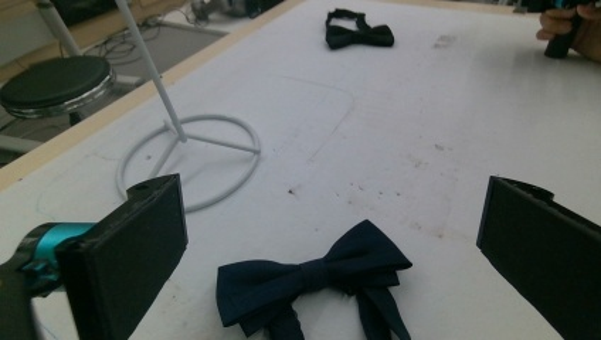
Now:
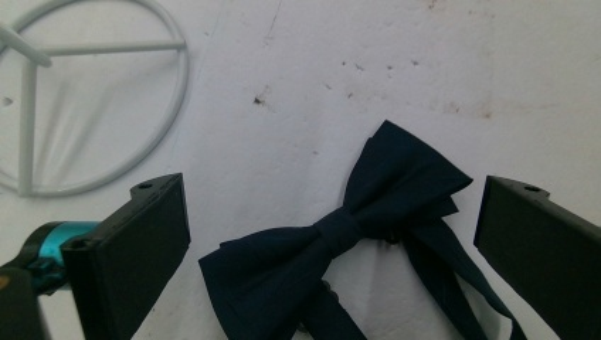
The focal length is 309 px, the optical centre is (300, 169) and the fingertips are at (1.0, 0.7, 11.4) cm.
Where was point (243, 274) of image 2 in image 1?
[243, 279]
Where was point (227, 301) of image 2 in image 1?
[227, 293]
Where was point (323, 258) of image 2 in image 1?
[297, 283]
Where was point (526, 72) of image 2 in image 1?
[473, 217]
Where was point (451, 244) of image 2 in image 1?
[390, 307]
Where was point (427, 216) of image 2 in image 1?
[377, 281]
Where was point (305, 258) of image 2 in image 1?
[285, 279]
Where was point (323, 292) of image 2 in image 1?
[290, 314]
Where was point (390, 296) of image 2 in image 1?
[338, 336]
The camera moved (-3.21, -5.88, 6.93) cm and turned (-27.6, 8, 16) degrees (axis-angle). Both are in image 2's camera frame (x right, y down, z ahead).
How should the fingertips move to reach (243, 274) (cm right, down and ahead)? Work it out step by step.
Match in image 1: (243, 279)
Lens distortion: small
Corrected for the turn = (243, 279) rotated by (27.6, -8, -16) degrees = (213, 145)
Disparity in y = 145 - 274 = -129 px
Pixels from centre = 145 - 169 = -24 px
Depth = (focal length * move down - pixels from centre * move ahead) / disparity = (309 * (-5.88) - (-24) * 6.93) / (-129) = (-1816.92 - (-166.32)) / (-129) = -1650.6 / (-129) = 12.8 cm
Right of the camera = (x - centre x) * depth / focal length = (243 - 300) * 12.8 / 309 = -2.4 cm
Down from the camera = (y - centre y) * depth / focal length = (274 - 169) * 12.8 / 309 = 4.3 cm
From the fingertips = (right, down, depth) - fingertips = (-2.4, 4.3, 12.8) - (1.0, 0.7, 11.4) = (-3.4, 3.6, 1.4) cm
Would the fingertips close on that exact spot? no
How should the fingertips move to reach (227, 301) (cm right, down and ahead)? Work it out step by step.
Match in image 1: (227, 293)
Lens distortion: small
Corrected for the turn = (227, 293) rotated by (27.6, -8, -16) degrees = (203, 161)
Disparity in y = 161 - 301 = -140 px
Pixels from centre = 161 - 169 = -8 px
Depth = (focal length * move down - pixels from centre * move ahead) / disparity = (309 * (-5.88) - (-8) * 6.93) / (-140) = (-1816.92 - (-55.44)) / (-140) = -1761.48 / (-140) = 12.6 cm
Right of the camera = (x - centre x) * depth / focal length = (227 - 300) * 12.6 / 309 = -3.0 cm
Down from the camera = (y - centre y) * depth / focal length = (301 - 169) * 12.6 / 309 = 5.4 cm
From the fingertips = (right, down, depth) - fingertips = (-3.0, 5.4, 12.6) - (1.0, 0.7, 11.4) = (-4.0, 4.7, 1.2) cm
Would the fingertips close on that exact spot? no
